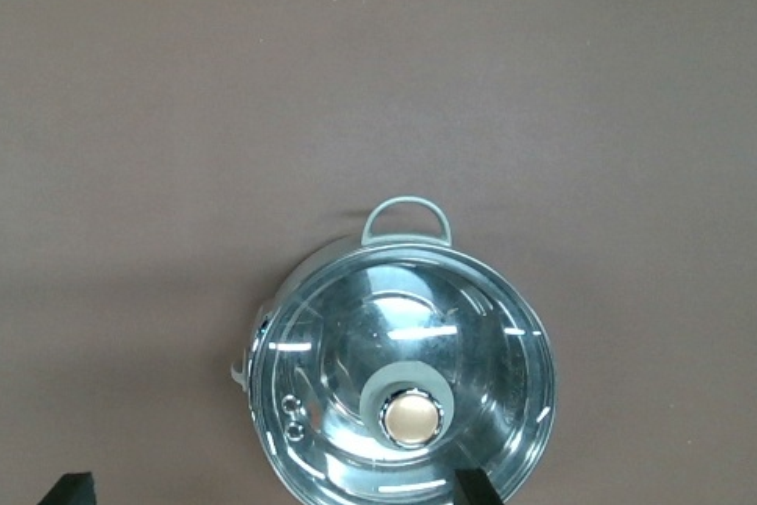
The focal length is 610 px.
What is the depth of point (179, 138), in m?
0.59
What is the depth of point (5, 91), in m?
0.59
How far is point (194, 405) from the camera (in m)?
0.62
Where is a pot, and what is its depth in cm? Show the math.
Position in the image: (396, 368)
Edges: (286, 486), (510, 285)
Span in the image = √((510 - 286)² + (486 - 285)²) = 301 px
Actual span ≈ 23.9 cm
Depth = focal length · actual span / span in the image = 610 · 23.9 / 301 = 48.4 cm
